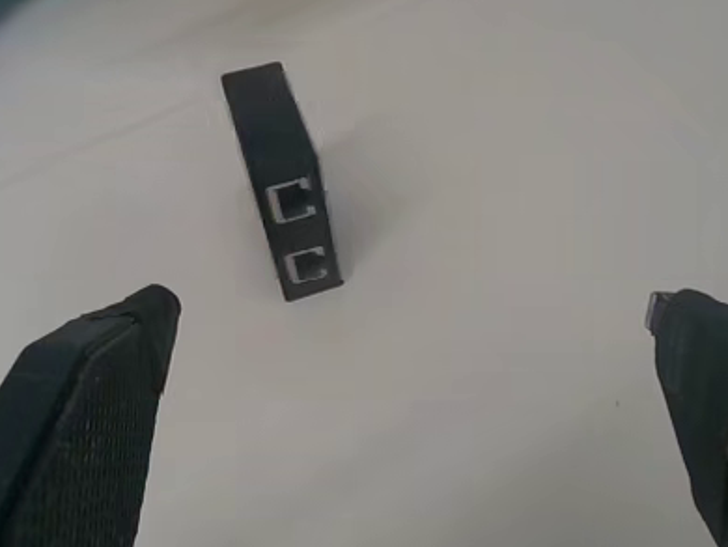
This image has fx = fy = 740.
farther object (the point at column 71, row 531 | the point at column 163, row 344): The point at column 163, row 344
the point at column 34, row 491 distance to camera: 62 mm
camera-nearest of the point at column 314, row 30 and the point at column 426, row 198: The point at column 426, row 198
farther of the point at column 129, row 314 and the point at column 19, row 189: The point at column 19, row 189
